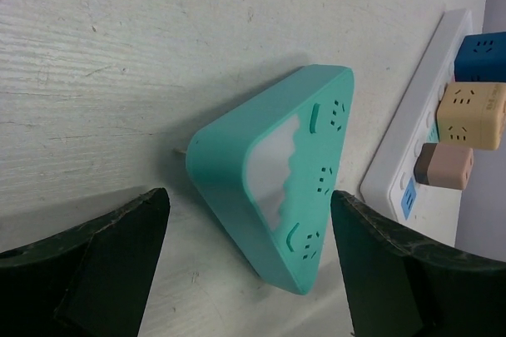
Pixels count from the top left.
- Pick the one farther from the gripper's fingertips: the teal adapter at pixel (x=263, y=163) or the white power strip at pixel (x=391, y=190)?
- the white power strip
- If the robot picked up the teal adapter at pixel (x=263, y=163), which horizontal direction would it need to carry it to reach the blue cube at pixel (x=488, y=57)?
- right
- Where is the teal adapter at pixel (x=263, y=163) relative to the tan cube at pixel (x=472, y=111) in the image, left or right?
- left
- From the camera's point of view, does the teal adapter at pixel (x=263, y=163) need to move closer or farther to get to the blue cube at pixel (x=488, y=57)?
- farther
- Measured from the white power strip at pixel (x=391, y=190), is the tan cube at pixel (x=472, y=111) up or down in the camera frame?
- up
